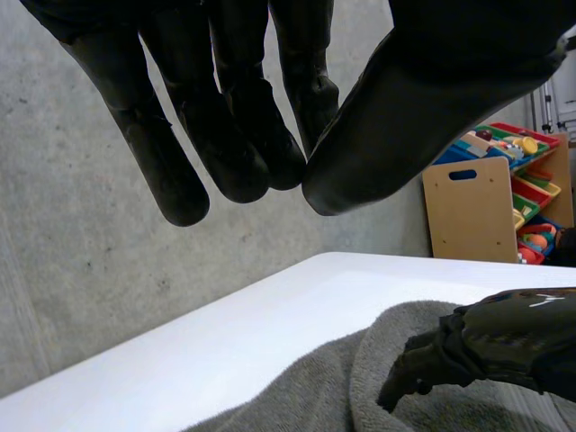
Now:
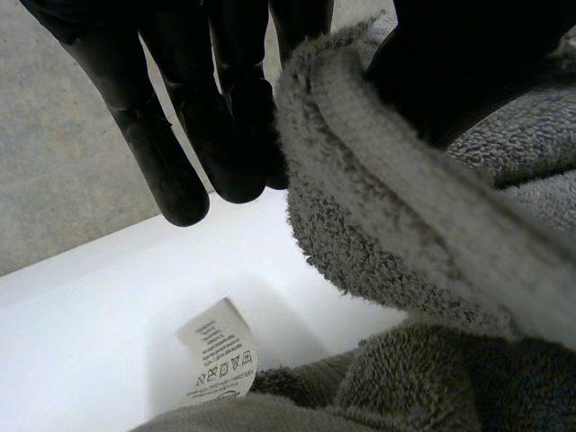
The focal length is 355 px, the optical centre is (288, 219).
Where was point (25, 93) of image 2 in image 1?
out of view
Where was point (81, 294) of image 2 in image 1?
out of view
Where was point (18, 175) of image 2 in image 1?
out of view
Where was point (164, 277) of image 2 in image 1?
out of view
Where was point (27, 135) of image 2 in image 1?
out of view
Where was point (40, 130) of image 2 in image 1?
out of view
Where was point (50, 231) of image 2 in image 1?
out of view
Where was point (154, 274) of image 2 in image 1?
out of view
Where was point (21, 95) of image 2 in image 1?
out of view
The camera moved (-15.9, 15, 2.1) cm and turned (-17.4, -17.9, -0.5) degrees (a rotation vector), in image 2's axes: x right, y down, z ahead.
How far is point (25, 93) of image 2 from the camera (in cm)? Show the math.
Match in image 1: out of view, so can't triangulate
Estimated depth ≈ 49.4 cm
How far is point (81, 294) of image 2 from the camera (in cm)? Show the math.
Match in image 1: out of view, so can't triangulate
Estimated depth ≈ 41.3 cm
